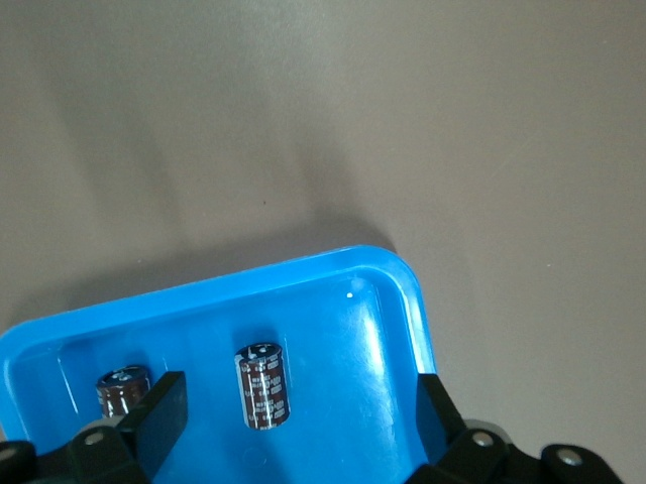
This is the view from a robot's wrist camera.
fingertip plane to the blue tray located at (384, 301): 3.6 inches.
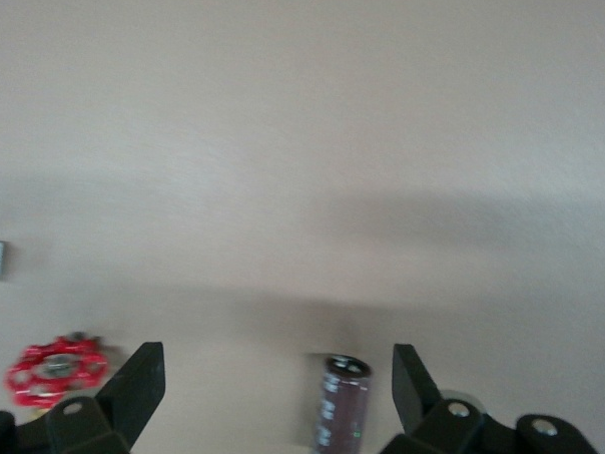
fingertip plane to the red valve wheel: 2.5 inches.
